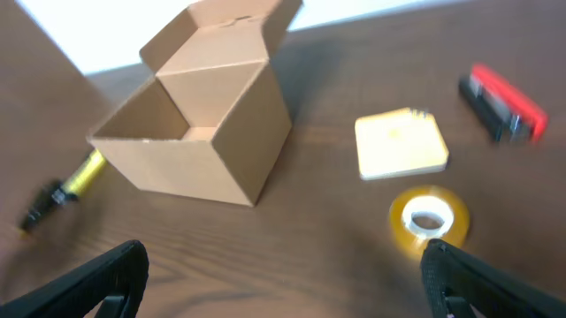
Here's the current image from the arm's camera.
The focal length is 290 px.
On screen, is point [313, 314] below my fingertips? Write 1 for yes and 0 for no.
1
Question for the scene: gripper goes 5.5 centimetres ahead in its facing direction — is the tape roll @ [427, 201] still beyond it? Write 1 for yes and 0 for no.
1
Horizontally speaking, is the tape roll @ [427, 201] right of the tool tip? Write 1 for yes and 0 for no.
1
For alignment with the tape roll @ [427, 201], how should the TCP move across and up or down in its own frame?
right: 12.0 centimetres, down: 5.9 centimetres
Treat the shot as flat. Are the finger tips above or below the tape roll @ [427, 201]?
below
